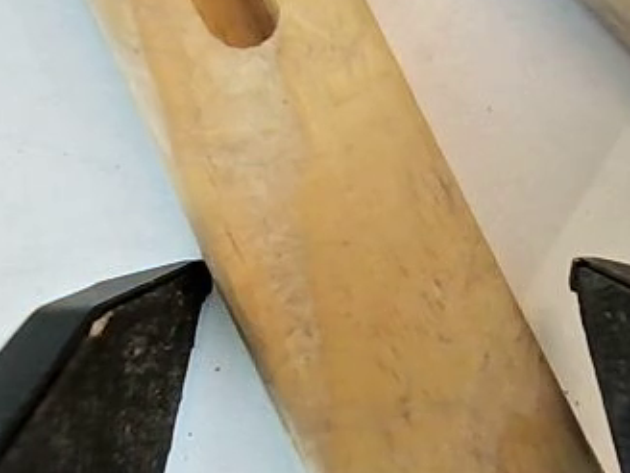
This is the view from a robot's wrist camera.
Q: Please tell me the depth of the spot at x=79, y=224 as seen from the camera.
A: Estimated at 11.0 cm.
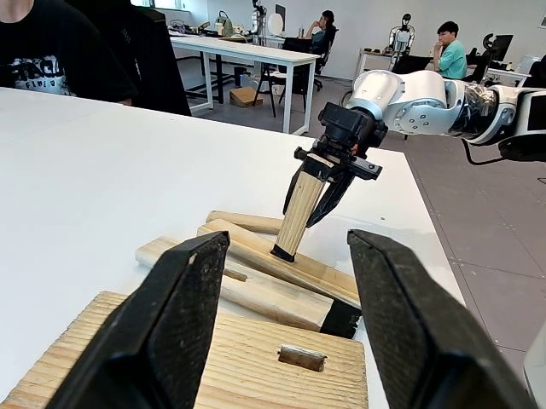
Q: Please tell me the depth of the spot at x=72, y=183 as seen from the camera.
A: Estimated at 40.4 cm.
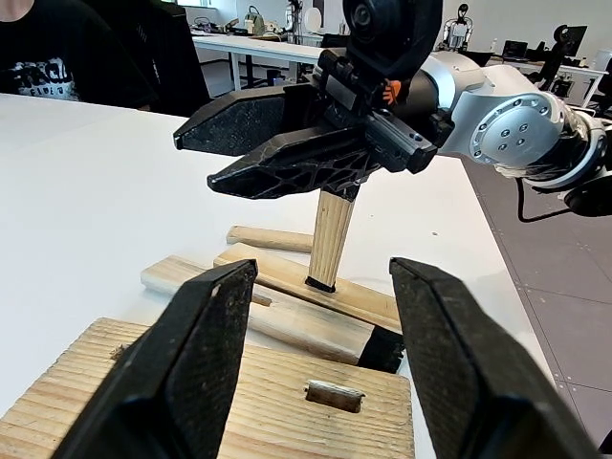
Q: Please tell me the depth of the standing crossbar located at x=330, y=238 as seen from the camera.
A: Estimated at 23.8 cm.
